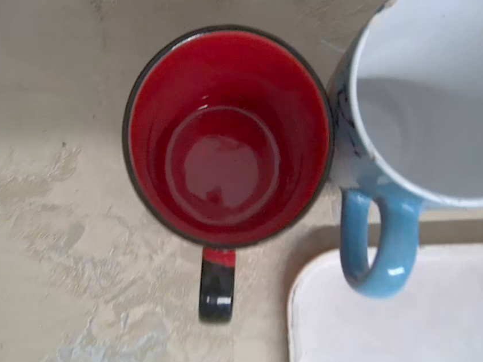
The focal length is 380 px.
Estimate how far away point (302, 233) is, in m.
0.229
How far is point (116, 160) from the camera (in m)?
0.238
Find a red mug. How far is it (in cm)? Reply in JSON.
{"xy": [226, 126], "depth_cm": 23.5}
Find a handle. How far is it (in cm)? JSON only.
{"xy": [378, 281], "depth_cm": 14.8}
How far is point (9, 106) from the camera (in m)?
0.241
